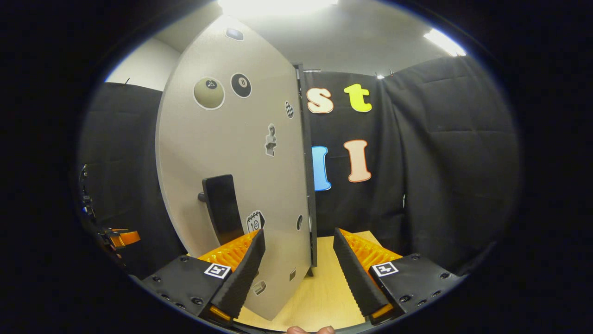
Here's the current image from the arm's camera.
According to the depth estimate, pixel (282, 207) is 28 cm from the camera.
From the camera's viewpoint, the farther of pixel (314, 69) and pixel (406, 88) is pixel (314, 69).
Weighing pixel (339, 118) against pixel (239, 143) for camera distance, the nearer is pixel (239, 143).
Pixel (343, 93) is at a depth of 90 cm.
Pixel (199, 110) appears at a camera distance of 12 cm.
